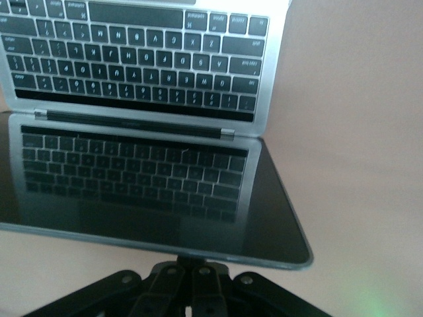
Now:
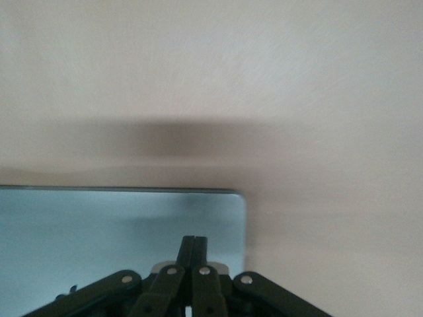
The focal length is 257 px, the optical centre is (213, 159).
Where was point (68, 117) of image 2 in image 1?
out of view
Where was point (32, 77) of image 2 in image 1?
out of view
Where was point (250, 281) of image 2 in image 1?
on the gripper
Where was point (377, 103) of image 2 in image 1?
out of view
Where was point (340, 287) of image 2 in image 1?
[380, 29]
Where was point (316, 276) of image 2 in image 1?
[360, 13]
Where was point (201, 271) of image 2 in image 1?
on the gripper
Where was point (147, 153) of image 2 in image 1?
out of view
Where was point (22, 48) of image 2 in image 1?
out of view
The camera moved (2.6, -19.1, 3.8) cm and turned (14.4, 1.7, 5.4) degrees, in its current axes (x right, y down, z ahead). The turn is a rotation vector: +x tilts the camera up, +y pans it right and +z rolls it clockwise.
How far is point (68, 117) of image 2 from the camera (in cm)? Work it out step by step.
In image 1: out of view, so can't triangulate
Depth by eye ≈ 20.7 cm
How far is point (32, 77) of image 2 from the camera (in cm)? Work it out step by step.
In image 1: out of view, so can't triangulate
Depth by eye ≈ 20.2 cm
